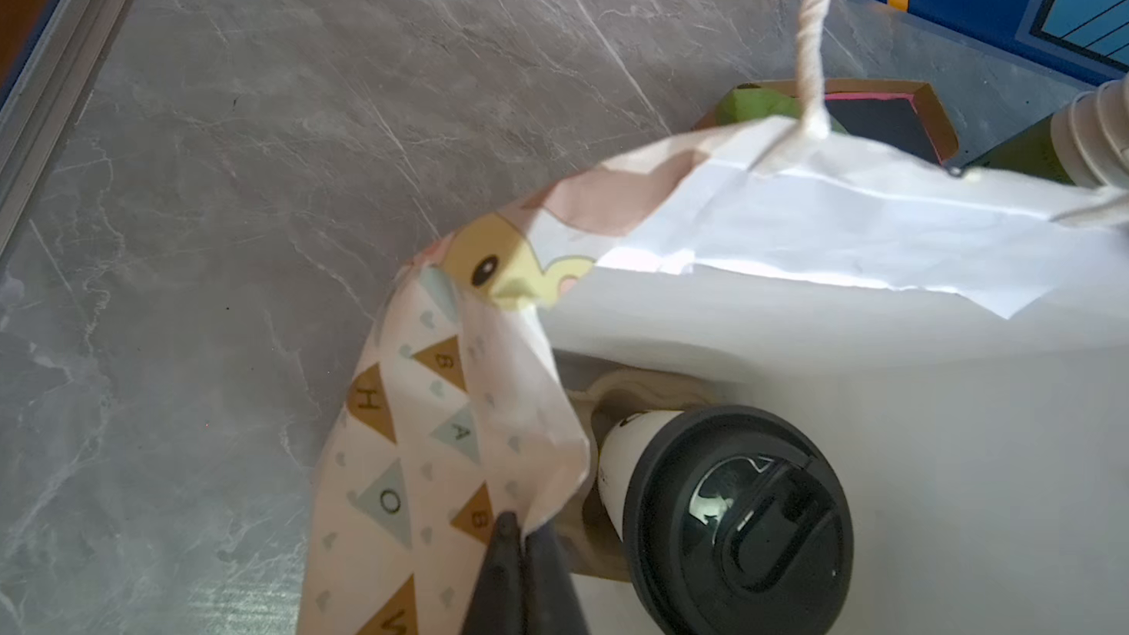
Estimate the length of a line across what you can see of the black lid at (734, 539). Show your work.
Actual size ≈ 9.0 cm
Opposite edges: (630, 574), (847, 502)
Size in the image = √((847 - 630)² + (574 - 502)²) = 229 px
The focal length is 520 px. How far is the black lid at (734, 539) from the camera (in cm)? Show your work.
Distance = focal length · actual size / size in the image = 520 · 9.0 / 229 = 20.4 cm
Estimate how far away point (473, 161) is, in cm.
36.6
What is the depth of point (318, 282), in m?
0.312
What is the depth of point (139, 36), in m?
0.330
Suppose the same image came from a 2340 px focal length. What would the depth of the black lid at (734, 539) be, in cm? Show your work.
Distance = focal length · actual size / size in the image = 2340 · 9.0 / 229 = 92.0 cm
